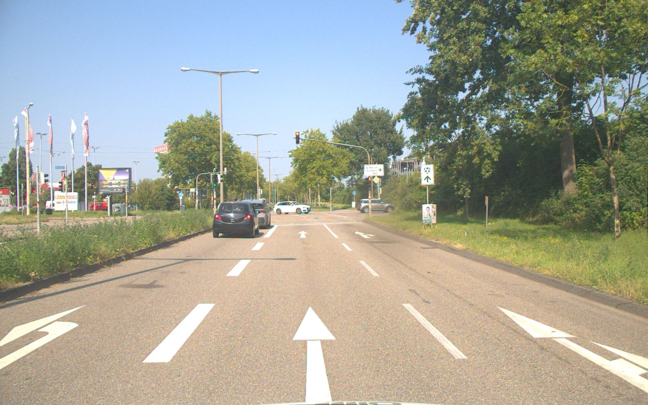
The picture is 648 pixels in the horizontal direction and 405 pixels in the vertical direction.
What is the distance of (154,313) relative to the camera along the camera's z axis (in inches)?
299

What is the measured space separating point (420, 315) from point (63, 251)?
6995 mm

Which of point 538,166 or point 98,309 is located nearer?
point 98,309

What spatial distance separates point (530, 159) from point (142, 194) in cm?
6144

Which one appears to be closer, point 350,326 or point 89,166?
point 350,326

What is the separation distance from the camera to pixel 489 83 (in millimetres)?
24799

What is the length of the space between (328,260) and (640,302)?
8.19 meters

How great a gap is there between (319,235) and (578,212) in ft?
36.4

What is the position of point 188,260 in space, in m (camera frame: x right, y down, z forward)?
(-3.65, 1.52, 14.13)

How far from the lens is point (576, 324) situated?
6.95 metres

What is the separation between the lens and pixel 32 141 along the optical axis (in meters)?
61.9

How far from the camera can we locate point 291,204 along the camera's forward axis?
63.6 m

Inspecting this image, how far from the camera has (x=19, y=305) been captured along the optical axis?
8.13 meters

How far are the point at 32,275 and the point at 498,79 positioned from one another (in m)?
19.9

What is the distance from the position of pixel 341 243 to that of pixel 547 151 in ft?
49.0

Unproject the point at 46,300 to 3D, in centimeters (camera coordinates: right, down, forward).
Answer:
(-445, 152, 855)

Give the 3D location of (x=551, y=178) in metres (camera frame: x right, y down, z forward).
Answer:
(11.96, -1.09, 29.35)

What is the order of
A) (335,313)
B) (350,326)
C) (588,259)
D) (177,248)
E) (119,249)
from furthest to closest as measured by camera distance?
(177,248), (119,249), (588,259), (335,313), (350,326)

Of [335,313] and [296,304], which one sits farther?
[296,304]

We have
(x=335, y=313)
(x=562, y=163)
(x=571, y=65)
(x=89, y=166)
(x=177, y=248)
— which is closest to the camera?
(x=335, y=313)

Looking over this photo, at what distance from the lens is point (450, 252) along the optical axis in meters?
17.0

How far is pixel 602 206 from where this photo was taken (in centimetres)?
2033

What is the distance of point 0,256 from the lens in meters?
8.52
